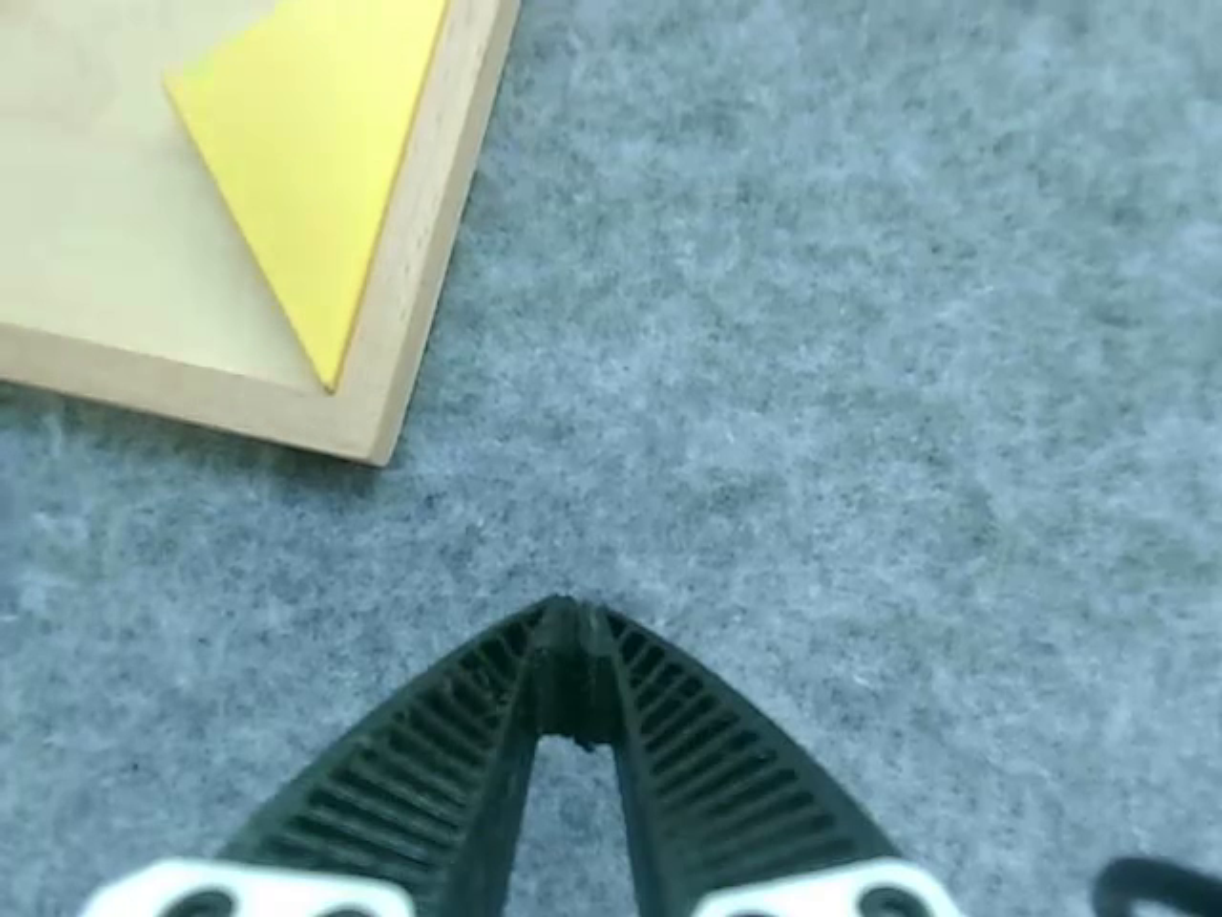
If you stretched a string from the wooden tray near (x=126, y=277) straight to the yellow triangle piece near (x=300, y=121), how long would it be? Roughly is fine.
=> 5cm
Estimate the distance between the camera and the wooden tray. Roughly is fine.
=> 16cm
